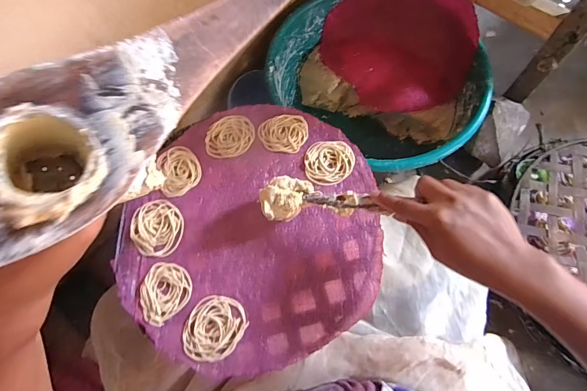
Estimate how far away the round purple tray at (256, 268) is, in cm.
49.8
